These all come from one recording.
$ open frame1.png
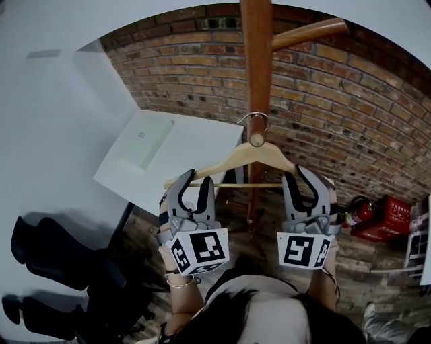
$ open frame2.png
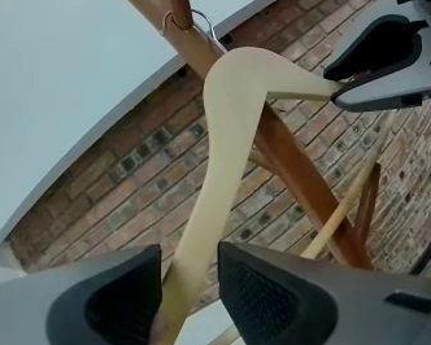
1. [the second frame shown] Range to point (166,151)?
about 0.582 meters
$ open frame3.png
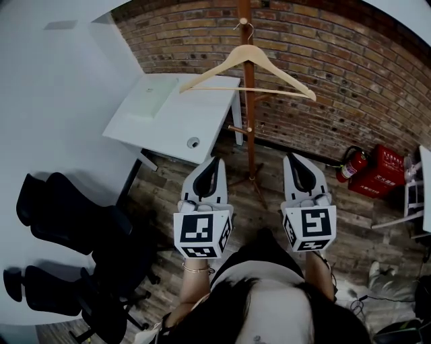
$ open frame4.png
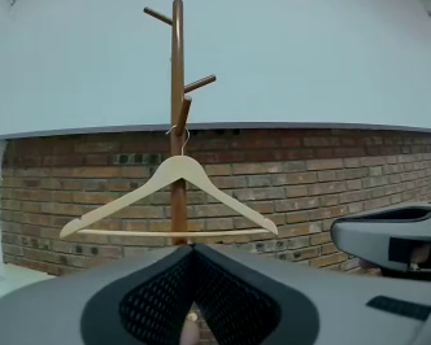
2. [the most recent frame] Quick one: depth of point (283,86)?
about 0.781 meters
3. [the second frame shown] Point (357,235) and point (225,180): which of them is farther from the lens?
point (357,235)
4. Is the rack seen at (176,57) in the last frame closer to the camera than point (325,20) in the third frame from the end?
yes
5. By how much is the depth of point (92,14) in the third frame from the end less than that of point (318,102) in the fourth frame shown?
0.424 meters
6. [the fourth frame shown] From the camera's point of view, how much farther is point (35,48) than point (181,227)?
about 0.223 meters
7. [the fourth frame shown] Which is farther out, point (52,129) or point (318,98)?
point (318,98)
